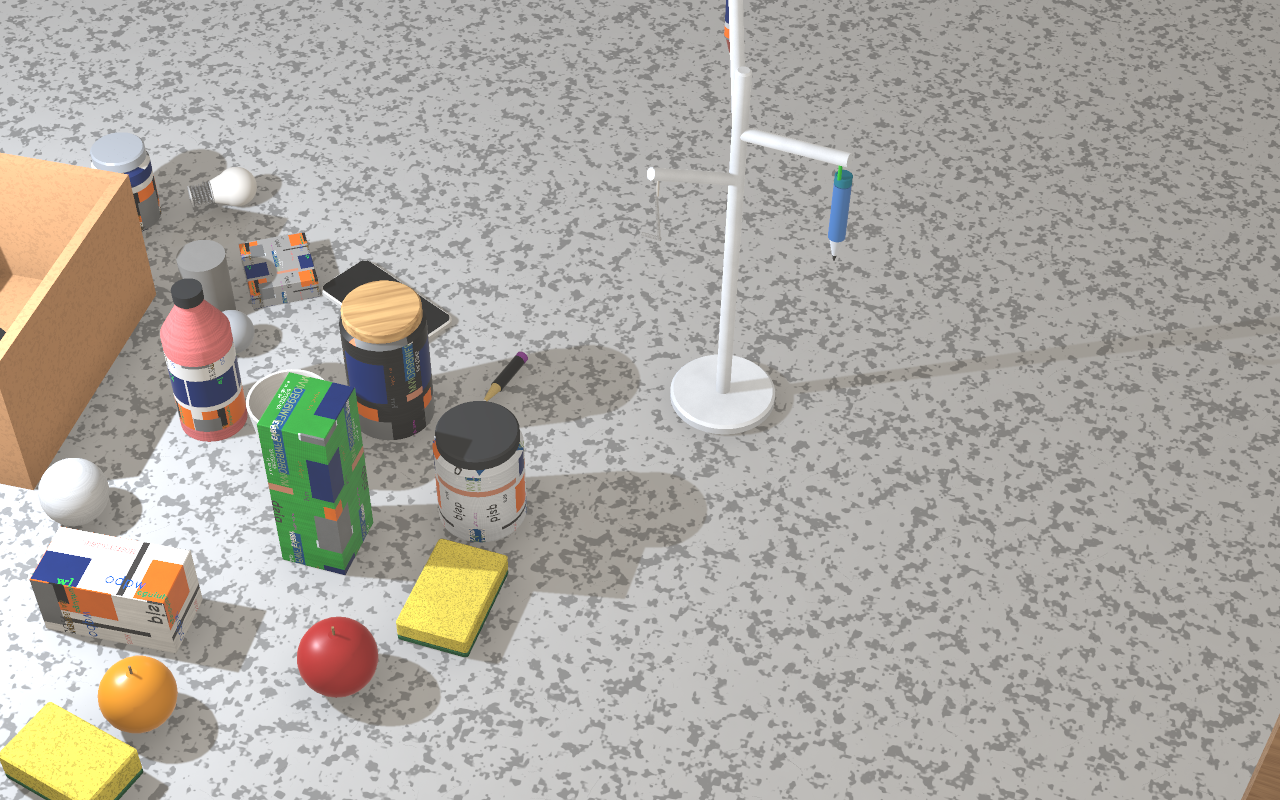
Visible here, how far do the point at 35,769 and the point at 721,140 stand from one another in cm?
111.8

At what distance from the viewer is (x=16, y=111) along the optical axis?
2.302 m

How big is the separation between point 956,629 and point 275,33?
4.044 ft

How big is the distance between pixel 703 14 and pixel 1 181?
0.946 m

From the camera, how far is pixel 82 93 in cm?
232.9

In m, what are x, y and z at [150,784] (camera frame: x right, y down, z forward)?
(-0.429, 0.337, 1.632)

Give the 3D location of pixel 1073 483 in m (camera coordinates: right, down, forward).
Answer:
(0.441, 0.085, 1.895)

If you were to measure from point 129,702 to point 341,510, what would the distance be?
0.260m

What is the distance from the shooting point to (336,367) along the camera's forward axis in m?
1.996

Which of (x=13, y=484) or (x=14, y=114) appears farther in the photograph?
(x=14, y=114)

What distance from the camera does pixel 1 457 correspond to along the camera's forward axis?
184.2 cm

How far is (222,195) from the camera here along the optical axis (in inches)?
84.73

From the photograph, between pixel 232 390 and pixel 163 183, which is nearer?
pixel 232 390

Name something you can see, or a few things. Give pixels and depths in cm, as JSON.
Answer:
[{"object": "bottle", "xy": [202, 365], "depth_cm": 184.1}, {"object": "jar", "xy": [388, 359], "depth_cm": 183.3}]

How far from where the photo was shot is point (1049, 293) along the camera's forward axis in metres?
2.095

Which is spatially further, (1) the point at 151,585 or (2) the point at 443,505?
(2) the point at 443,505

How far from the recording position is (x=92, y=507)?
5.920ft

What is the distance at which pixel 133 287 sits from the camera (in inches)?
79.21
